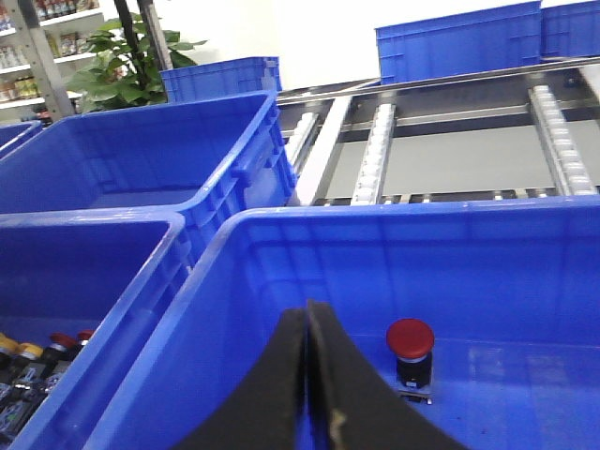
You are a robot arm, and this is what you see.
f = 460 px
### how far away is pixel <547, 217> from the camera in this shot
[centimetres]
Approx. 35.5 cm

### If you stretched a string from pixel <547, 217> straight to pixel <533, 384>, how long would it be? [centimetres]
Approx. 15.6 cm

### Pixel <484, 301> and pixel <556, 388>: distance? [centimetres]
Approx. 9.1 cm

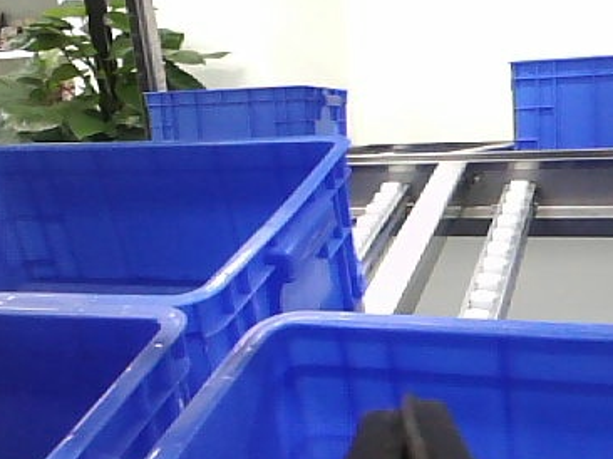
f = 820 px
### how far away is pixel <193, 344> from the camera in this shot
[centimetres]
Approx. 52.7 cm

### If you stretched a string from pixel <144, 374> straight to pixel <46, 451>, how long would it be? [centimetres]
Approx. 19.0 cm

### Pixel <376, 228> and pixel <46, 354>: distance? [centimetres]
Approx. 52.7 cm

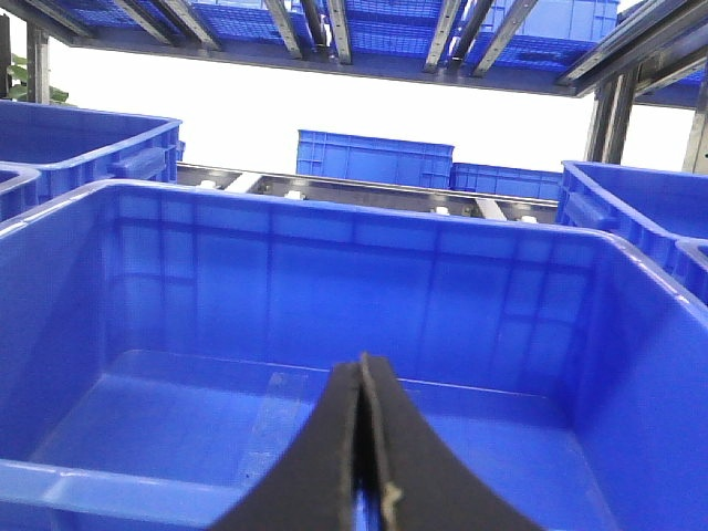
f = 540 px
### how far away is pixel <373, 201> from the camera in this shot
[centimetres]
Approx. 113.6 cm

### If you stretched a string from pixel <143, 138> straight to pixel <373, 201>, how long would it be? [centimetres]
Approx. 57.4 cm

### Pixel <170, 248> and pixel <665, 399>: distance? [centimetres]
Approx. 38.2 cm

